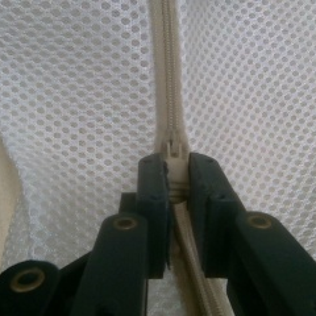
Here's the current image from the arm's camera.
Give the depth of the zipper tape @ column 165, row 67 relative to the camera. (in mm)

104 mm.

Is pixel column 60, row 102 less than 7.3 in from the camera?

Yes.

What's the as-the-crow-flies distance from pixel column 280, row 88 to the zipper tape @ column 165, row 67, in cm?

6.8 cm.

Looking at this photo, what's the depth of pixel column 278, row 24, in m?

0.142 m.

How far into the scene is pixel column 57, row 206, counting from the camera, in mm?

96 mm.

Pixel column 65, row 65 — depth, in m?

0.098 m.

